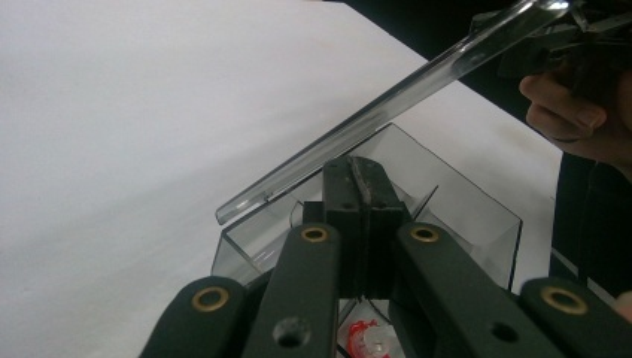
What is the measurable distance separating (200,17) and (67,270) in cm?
32.0

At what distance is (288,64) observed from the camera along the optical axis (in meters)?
0.373

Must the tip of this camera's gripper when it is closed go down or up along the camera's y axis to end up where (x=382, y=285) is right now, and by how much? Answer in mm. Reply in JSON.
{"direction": "down", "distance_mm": 25}

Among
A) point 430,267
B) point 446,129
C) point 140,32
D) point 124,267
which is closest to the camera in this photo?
point 430,267

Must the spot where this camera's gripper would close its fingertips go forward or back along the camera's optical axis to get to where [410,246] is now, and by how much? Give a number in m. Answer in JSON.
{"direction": "back", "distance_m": 0.044}

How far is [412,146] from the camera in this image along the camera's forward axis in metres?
0.258

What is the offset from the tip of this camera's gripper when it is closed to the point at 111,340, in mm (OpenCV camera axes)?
(-93, 63, 18)

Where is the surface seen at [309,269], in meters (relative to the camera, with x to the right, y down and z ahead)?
(-0.001, 0.017, 0.062)

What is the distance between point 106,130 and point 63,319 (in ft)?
0.393

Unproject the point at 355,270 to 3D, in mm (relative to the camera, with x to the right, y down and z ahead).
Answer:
(10, 23, 80)

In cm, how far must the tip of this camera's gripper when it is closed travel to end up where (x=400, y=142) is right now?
16.5

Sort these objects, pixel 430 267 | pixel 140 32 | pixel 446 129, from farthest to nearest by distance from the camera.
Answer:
pixel 446 129, pixel 140 32, pixel 430 267

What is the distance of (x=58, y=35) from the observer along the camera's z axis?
252 millimetres

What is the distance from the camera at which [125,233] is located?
0.163 metres

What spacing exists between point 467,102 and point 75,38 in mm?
519

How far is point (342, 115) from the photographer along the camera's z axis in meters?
0.338

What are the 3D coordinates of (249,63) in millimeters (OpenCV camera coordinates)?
(-70, -122, 340)

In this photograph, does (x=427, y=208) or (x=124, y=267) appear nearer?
(x=124, y=267)

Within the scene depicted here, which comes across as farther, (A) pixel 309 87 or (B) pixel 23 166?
(A) pixel 309 87

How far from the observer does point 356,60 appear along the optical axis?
46.2cm

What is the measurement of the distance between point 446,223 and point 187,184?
206 millimetres

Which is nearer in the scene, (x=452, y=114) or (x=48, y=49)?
(x=48, y=49)

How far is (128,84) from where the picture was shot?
244mm

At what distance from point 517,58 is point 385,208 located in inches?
6.43

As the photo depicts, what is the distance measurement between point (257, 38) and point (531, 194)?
374 mm

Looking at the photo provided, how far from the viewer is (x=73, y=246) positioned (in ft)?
0.488

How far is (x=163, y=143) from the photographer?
8.46 inches
